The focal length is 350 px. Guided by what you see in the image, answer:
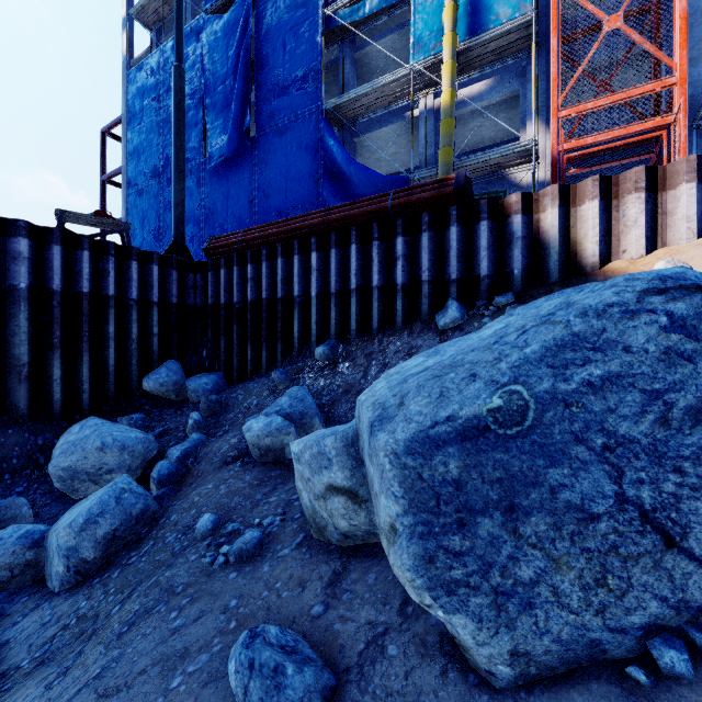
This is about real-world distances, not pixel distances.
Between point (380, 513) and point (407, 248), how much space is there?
19.4 feet

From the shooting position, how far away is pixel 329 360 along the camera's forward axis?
22.4 ft

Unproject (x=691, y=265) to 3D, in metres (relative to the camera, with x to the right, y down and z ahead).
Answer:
(3.80, -0.95, 3.91)

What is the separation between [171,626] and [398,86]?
17.3 meters

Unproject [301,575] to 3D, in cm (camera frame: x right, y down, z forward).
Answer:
(-29, 130, 203)

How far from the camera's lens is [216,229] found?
1858 centimetres

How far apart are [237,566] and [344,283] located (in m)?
5.75

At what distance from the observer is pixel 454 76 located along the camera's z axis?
11.4 m

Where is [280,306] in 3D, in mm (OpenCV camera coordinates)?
(-1633, -1025, 8102)

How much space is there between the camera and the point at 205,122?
19.2 meters

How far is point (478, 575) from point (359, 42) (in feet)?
88.5

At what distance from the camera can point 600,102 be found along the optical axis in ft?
29.6

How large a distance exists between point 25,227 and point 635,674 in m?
9.55

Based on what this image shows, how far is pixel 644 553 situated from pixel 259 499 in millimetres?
3266

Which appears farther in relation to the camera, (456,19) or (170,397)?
(456,19)

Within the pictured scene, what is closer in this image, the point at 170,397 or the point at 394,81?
the point at 170,397

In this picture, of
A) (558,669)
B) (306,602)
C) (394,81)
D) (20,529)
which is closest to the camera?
(558,669)

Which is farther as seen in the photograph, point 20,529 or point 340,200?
point 340,200

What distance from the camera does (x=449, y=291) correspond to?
609 cm

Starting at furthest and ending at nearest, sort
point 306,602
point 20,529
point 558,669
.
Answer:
point 20,529
point 306,602
point 558,669

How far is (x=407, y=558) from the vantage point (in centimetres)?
110

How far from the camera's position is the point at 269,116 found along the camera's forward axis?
653 inches

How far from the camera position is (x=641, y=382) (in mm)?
1004
